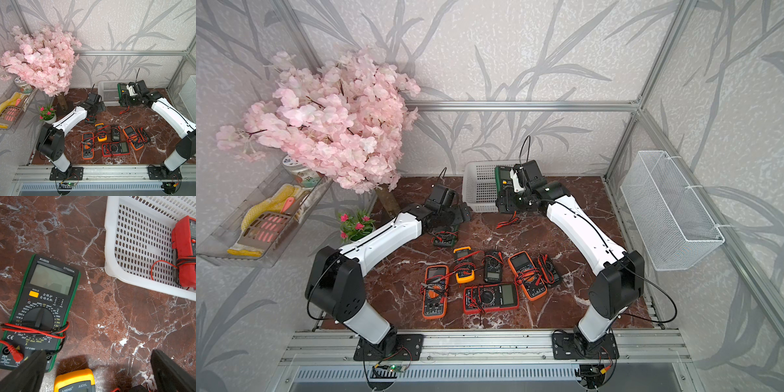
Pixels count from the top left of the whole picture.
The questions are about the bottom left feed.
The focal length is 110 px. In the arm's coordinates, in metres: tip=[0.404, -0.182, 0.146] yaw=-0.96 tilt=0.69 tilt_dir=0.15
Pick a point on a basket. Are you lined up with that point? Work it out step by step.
Basket: pixel (112, 263)
Spot straight below the gripper: (75, 329)
Offset right in the picture ~ 0.028 m
Offset up in the picture ~ 0.091 m
Picture right, in the arm's axes = (cos(yaw), sin(yaw)) = (cos(-0.96), sin(-0.96)) = (0.574, -0.819)
Picture up, in the arm's axes = (-sin(yaw), cos(yaw)) = (0.819, 0.574)
Move = offset right * picture right + offset up * picture up = 0.028 * (0.574, -0.819) + 0.091 * (0.819, 0.574) = (0.091, 0.029) m
New position = tip + move = (0.404, -0.182) + (0.091, 0.029) = (0.495, -0.153) m
Length of the move = sqrt(0.091**2 + 0.029**2) = 0.096 m
Lined up (within 0.02 m)? 0.096 >= 0.02, so no
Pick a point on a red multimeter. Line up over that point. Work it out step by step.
Red multimeter: pixel (190, 254)
Spot straight below the gripper: (75, 329)
Offset right in the picture ~ 0.264 m
Offset up in the picture ~ 0.162 m
Picture right, in the arm's axes = (cos(yaw), sin(yaw)) = (cos(-0.96), sin(-0.96)) = (0.574, -0.819)
Picture up, in the arm's axes = (-sin(yaw), cos(yaw)) = (0.819, 0.574)
Move = offset right * picture right + offset up * picture up = 0.264 * (0.574, -0.819) + 0.162 * (0.819, 0.574) = (0.284, -0.123) m
New position = tip + move = (0.404, -0.182) + (0.284, -0.123) = (0.688, -0.305) m
Length of the move = sqrt(0.284**2 + (-0.123)**2) = 0.309 m
Lined up to begin with (within 0.02 m)? 0.309 >= 0.02, so no
